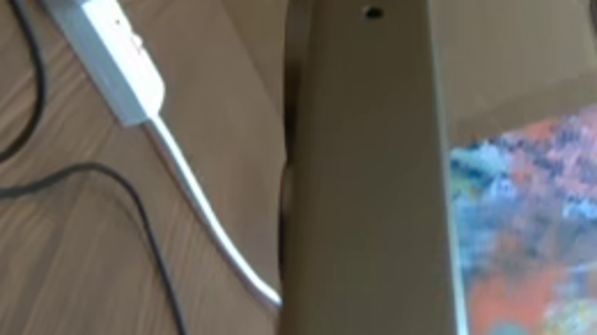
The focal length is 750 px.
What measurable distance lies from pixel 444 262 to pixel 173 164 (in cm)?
57.3

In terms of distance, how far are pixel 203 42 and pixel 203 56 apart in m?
0.03

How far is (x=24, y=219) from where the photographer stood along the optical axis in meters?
0.43

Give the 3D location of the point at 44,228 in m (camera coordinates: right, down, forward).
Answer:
(-0.145, 0.034, 0.447)

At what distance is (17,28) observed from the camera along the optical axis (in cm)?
48.1

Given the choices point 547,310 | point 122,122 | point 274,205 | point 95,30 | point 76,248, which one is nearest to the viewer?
point 76,248

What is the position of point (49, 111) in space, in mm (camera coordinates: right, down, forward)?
(-158, -37, 490)

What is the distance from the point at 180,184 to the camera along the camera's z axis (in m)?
0.64

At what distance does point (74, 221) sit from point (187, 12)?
1.271 feet

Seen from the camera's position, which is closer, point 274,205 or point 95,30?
point 95,30

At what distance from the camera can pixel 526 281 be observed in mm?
1197

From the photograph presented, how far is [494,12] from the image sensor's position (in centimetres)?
94.9

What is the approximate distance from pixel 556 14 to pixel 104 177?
0.67 metres

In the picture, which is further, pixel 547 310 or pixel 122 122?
pixel 547 310

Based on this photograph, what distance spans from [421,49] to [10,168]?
37.9cm

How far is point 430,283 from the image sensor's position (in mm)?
76

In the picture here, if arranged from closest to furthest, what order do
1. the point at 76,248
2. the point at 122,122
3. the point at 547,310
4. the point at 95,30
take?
the point at 76,248 < the point at 95,30 < the point at 122,122 < the point at 547,310

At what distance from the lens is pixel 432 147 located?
87mm

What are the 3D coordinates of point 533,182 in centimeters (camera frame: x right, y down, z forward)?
(35.4, 2.2, 110.0)

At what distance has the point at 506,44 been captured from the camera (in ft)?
3.19

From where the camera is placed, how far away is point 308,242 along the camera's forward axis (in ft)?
0.26

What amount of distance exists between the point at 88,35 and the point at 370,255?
0.49m
